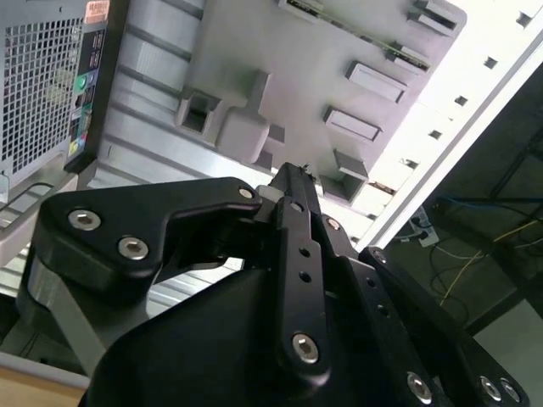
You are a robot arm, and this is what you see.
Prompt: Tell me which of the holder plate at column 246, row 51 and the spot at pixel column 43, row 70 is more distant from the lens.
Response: The farther one is the holder plate at column 246, row 51.

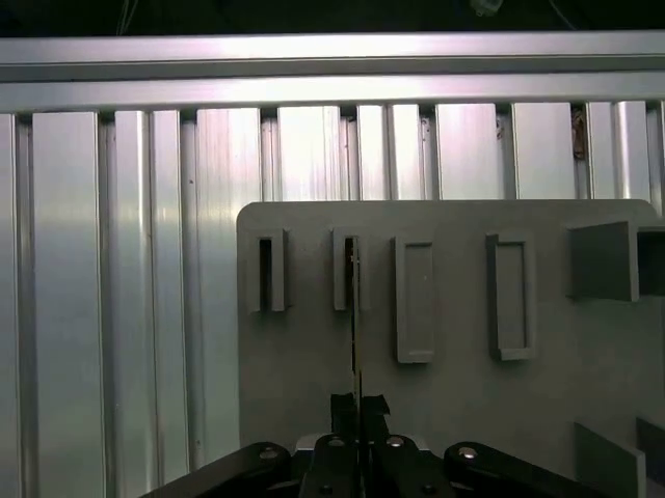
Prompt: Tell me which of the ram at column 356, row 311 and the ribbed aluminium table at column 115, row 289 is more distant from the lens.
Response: The farther one is the ribbed aluminium table.

